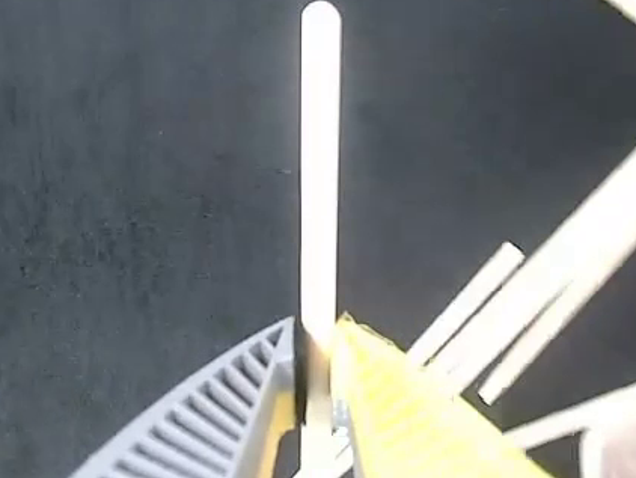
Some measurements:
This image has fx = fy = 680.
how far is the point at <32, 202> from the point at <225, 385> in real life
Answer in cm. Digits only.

17.2

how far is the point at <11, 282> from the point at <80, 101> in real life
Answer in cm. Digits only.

7.2

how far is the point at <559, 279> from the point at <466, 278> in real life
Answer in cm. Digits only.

3.4

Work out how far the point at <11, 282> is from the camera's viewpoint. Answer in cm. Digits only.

26.1

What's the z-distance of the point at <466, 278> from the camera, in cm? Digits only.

25.1

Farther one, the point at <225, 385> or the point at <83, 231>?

point at <83, 231>

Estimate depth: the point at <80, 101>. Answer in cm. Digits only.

25.2

